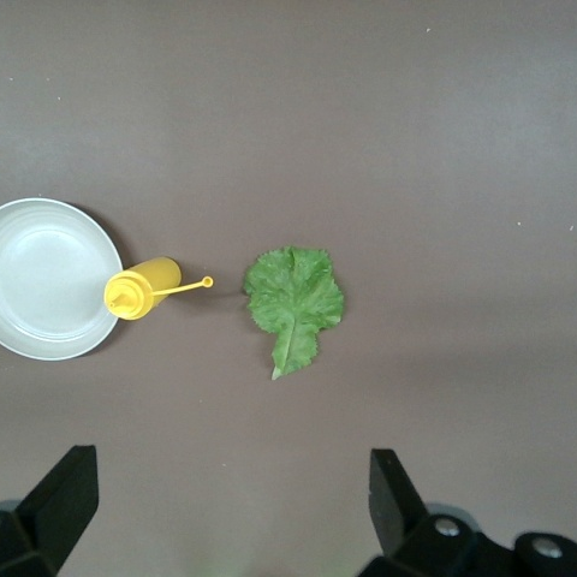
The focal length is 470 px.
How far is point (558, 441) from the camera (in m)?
0.614
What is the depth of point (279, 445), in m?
0.621
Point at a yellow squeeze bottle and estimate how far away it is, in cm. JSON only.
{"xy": [136, 289], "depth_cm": 42.8}
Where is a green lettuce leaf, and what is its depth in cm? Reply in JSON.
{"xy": [296, 297], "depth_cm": 56.8}
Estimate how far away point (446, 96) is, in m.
0.537
